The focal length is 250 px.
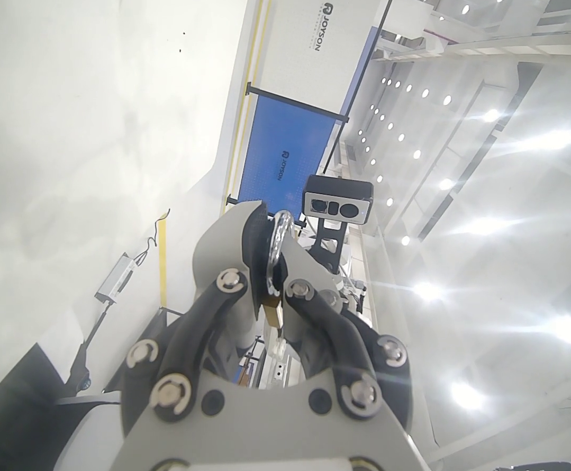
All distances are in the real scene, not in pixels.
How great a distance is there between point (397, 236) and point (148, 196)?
6.047 metres

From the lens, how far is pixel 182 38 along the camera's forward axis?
0.296 m

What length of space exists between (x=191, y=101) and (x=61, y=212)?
262 millimetres

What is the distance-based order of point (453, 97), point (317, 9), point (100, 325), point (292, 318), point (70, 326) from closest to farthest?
point (292, 318)
point (70, 326)
point (100, 325)
point (317, 9)
point (453, 97)

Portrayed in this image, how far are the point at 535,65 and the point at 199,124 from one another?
5680 millimetres

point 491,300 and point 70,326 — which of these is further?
point 491,300

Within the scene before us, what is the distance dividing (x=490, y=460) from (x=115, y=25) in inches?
228.26

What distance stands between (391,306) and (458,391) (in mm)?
1796

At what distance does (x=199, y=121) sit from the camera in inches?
17.52

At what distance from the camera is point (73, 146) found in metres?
0.201

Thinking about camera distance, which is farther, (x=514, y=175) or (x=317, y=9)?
(x=514, y=175)

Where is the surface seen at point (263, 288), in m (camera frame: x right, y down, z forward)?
(-0.010, 0.025, 0.118)

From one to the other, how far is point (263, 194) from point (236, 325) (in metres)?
3.467

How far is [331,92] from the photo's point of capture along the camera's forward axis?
260.1 centimetres

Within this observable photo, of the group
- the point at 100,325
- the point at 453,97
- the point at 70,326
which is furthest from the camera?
the point at 453,97

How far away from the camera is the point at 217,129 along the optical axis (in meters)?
0.557

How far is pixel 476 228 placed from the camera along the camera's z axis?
165.25 inches

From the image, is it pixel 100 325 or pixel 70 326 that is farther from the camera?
pixel 100 325

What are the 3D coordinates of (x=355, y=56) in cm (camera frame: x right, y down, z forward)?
(67.8, -173.2, 237.3)

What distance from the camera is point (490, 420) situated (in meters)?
3.636

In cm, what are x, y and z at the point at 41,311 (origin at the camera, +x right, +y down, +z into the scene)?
(-24.3, 7.7, 23.1)

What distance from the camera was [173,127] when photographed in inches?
14.33

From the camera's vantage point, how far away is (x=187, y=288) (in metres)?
3.055
